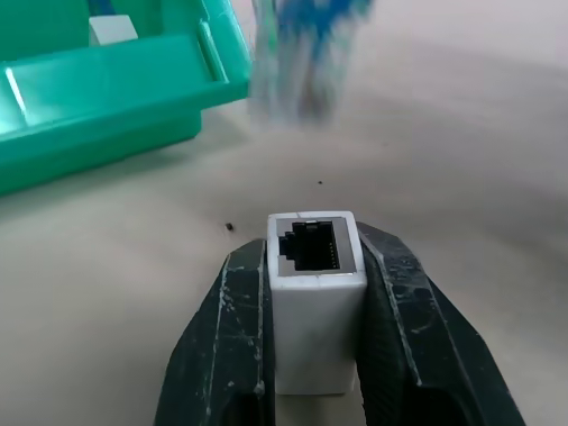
- Estimate the true distance between the spot at (341, 182) and the spot at (399, 247). Give it in inches. A rough figure will do.
- 3 inches
- how far is it the spot at (183, 209) to the spot at (97, 250)
Give it in inches. A rough figure will do.
- 1 inch
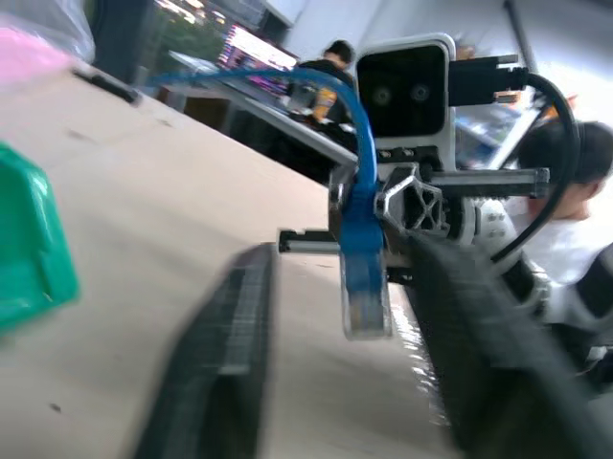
- Estimate the true distance between the spot at (599, 268) and the spot at (442, 191). Give it in inches. A rough figure will do.
- 9 inches
- how far is it the spot at (67, 296) to the spot at (439, 245)
Give it in inches. A rough figure will do.
- 7 inches
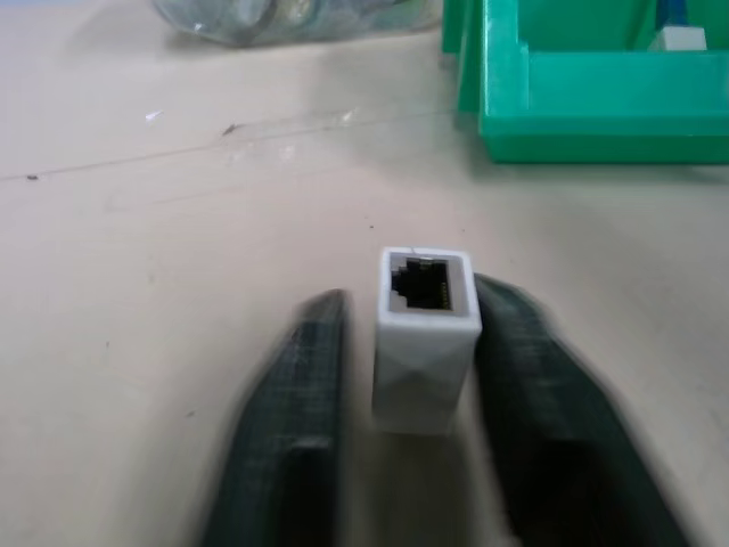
- Estimate the true distance between the spot at (527, 332) and the spot at (220, 133). Give it in inches. A rough figure will do.
- 7 inches
- how far is it the spot at (701, 463) to the spot at (440, 199)
Give it in inches. A rough figure will do.
- 4 inches
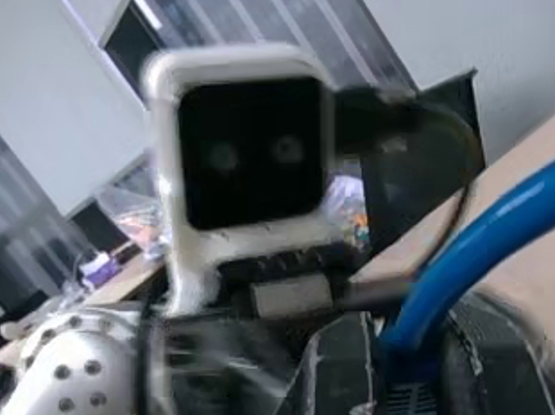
- Estimate the true distance between the spot at (527, 201) and the spot at (208, 117). Give it in inches. A rough figure will do.
- 5 inches
- how far is it the spot at (348, 383) to the spot at (323, 222)
Give it in inches. A rough figure will do.
- 5 inches
